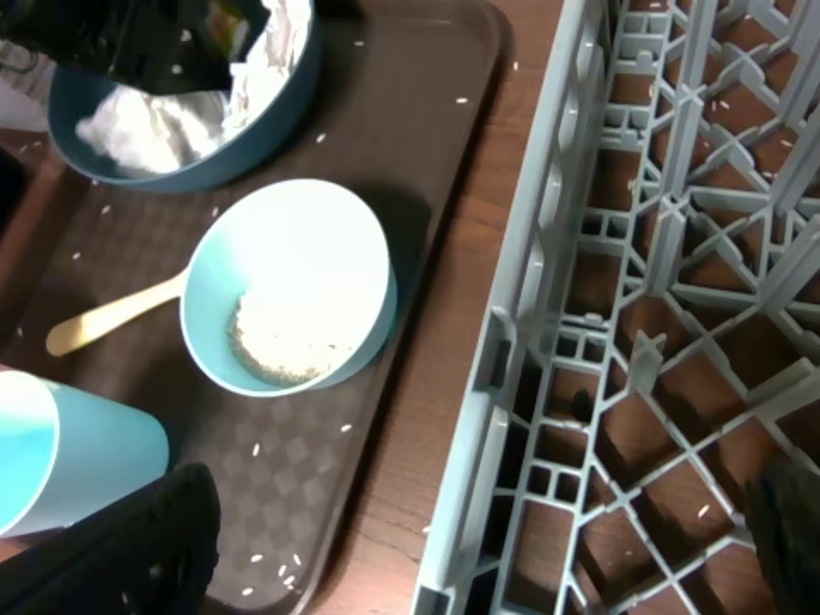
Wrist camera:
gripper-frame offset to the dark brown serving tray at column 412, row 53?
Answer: left: 4.4 cm, then up: 7.1 cm, then forward: 34.4 cm
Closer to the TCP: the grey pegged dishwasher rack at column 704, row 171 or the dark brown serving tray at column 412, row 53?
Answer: grey pegged dishwasher rack
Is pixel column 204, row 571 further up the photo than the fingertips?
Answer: no
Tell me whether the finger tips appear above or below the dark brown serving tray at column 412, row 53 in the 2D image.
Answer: below
